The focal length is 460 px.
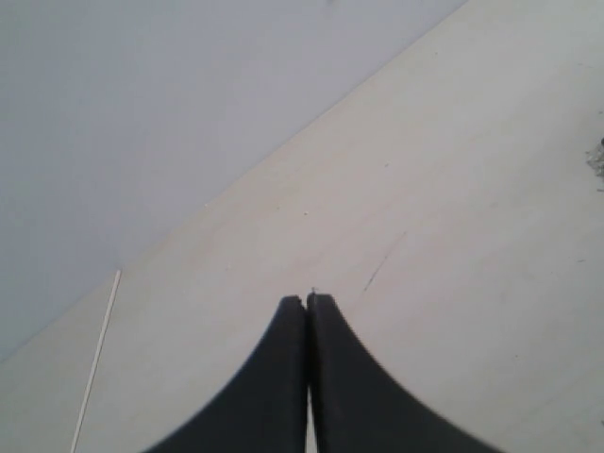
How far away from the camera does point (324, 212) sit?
1.617 ft

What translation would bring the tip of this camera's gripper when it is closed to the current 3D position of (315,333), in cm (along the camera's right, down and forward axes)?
(0.1, -0.6, -2.5)

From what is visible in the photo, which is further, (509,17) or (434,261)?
(509,17)

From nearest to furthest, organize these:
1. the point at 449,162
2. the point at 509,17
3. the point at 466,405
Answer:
1. the point at 466,405
2. the point at 449,162
3. the point at 509,17

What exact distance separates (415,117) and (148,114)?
1.138ft

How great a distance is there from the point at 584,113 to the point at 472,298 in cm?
17.8

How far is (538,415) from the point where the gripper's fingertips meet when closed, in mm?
187

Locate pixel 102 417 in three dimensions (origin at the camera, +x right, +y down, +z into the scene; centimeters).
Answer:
(-20.5, 21.9, 48.5)

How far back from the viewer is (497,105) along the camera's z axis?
0.438m

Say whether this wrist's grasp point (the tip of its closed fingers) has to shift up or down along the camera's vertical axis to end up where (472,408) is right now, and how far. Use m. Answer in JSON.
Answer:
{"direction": "down", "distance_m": 0.082}

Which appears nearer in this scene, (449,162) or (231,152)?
(449,162)

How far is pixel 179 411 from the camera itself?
41.6 centimetres

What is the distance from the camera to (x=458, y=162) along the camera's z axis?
0.416 m

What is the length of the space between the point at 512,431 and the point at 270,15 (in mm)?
522

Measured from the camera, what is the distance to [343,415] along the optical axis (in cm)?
6.7

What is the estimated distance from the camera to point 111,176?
2.139 feet

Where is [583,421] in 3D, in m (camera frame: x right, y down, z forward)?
(0.137, 0.105, 0.227)

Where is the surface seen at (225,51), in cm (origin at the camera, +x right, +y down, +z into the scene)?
(-9.7, -19.9, 60.2)

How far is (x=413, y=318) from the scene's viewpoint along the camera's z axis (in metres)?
0.329

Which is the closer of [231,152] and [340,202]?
[340,202]

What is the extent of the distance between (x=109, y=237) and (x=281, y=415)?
0.693 m

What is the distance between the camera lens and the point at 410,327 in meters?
0.326

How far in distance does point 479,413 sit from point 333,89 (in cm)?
49.5

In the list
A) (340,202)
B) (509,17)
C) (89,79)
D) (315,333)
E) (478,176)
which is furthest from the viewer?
(89,79)

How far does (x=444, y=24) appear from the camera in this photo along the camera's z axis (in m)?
0.631

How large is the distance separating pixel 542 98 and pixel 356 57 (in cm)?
29.7

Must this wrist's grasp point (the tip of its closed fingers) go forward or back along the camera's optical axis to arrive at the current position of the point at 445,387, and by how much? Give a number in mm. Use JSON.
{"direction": "forward", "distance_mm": 161}
